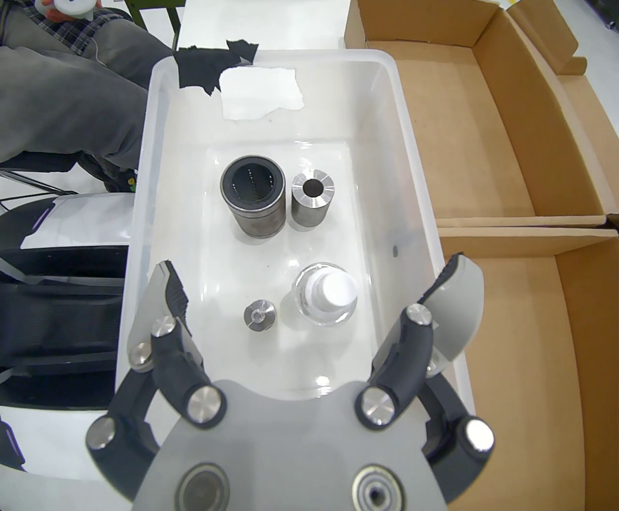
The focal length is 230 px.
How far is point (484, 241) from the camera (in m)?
0.19
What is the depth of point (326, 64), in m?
0.19
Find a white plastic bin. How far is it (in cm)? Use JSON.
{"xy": [351, 130], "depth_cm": 26.2}
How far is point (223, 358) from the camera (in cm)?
21.4
